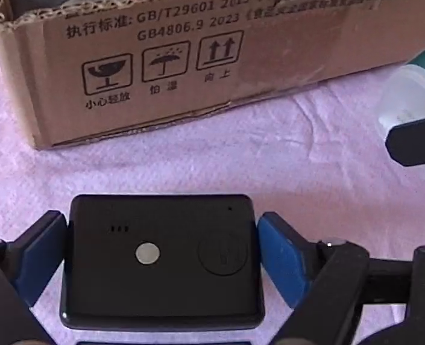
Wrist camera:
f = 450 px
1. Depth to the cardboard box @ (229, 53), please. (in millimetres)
Looks like 190 mm.
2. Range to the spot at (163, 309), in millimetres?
137 mm from the camera.
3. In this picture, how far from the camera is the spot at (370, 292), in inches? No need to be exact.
It's roughly 4 in from the lens.
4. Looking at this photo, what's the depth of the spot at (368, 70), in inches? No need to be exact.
Its depth is about 10 in.
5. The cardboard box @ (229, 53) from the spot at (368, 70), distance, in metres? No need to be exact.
Somewhere around 0.11 m.
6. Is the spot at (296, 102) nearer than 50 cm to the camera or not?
Yes
